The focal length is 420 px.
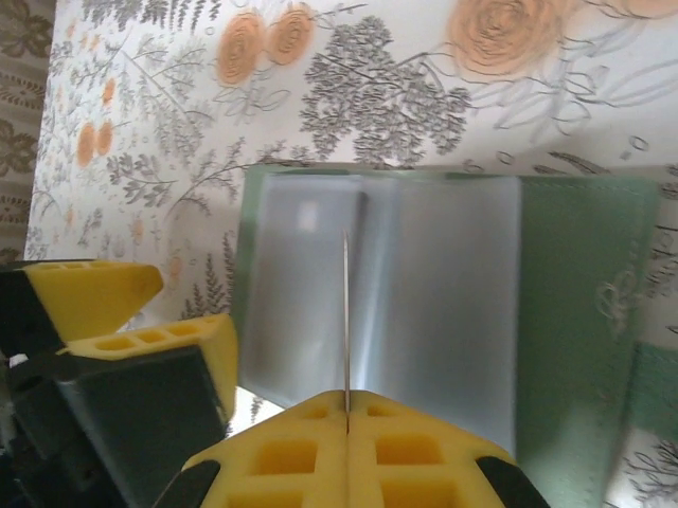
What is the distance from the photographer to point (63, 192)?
390 millimetres

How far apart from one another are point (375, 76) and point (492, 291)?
0.096 meters

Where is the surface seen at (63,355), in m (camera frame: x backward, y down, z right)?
(-0.116, 0.029, -0.079)

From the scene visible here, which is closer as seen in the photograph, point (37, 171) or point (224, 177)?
point (224, 177)

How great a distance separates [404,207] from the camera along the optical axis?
0.474 feet

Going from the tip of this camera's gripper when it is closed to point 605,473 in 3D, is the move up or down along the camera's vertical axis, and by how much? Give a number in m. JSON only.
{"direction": "down", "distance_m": 0.022}

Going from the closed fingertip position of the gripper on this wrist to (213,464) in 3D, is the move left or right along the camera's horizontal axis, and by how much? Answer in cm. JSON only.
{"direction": "left", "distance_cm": 2.1}

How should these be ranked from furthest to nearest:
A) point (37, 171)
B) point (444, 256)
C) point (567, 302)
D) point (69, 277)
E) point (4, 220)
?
1. point (4, 220)
2. point (37, 171)
3. point (69, 277)
4. point (444, 256)
5. point (567, 302)

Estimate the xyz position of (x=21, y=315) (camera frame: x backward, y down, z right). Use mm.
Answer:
(-193, 29, -152)

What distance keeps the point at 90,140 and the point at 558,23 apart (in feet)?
1.200

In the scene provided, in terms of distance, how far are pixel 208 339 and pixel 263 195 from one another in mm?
83

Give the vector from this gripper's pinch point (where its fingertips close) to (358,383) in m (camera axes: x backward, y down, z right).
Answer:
(-0.057, 0.012, 0.005)

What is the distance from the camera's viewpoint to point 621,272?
10.6 cm

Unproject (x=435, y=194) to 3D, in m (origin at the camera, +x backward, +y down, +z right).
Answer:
(-0.138, -0.020, 0.031)

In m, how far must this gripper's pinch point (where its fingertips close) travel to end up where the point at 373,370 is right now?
0.055

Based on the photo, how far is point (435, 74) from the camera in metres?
0.147

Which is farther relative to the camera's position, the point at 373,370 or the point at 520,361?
the point at 373,370

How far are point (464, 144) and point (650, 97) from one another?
0.051 m

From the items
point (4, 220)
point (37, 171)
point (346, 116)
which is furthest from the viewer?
point (4, 220)

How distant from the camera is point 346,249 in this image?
0.156 metres

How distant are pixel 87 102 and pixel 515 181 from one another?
1.268 ft

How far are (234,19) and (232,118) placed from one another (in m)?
0.057

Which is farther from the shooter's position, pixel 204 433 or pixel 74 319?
pixel 74 319

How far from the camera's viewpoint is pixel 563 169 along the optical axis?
0.389ft

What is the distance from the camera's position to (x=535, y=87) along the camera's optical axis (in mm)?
125

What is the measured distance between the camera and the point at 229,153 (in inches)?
8.77

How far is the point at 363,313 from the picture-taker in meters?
0.151
